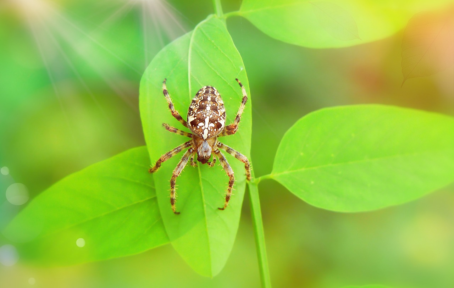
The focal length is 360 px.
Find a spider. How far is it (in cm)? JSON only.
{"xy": [204, 136], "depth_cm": 7.3}
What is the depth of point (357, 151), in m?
0.07
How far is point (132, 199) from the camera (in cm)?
6.8
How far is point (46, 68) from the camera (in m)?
0.08
